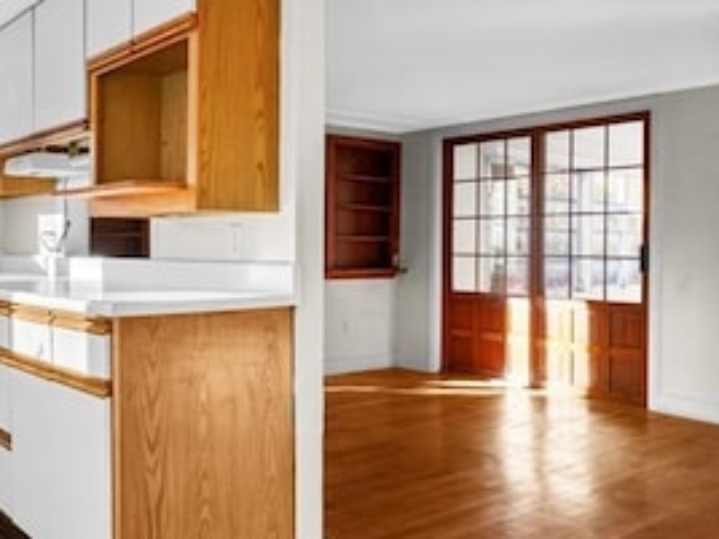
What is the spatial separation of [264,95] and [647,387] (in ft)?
13.7

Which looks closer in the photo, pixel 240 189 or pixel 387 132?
pixel 240 189

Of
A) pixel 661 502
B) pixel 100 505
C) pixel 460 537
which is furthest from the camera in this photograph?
pixel 661 502

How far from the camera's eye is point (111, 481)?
2107 millimetres

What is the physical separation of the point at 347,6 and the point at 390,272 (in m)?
3.82

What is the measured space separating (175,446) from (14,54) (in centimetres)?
230

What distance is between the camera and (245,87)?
252cm

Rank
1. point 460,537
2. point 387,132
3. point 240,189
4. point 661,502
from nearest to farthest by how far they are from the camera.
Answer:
point 240,189 → point 460,537 → point 661,502 → point 387,132

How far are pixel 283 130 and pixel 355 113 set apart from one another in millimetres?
3978

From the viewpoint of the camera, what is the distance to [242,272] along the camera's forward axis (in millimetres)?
2707

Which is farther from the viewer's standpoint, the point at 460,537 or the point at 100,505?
the point at 460,537

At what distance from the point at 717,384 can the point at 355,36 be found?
325 cm

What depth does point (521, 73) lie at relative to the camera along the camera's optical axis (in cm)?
515

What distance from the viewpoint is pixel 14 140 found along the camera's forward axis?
140 inches

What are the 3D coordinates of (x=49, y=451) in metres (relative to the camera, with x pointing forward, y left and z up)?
(2.38, 0.98, -0.57)

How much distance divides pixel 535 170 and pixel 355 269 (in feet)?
5.52

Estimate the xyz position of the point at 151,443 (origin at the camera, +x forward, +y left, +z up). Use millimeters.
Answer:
(2183, 593, -491)

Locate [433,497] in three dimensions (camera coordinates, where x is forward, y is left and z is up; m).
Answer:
(3.51, -0.29, -0.97)

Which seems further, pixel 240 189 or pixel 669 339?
pixel 669 339

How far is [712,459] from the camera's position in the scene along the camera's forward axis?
444 centimetres

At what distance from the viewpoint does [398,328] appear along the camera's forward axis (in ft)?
24.2

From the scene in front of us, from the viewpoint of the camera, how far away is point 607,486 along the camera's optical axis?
382 cm

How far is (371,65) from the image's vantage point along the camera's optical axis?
189 inches
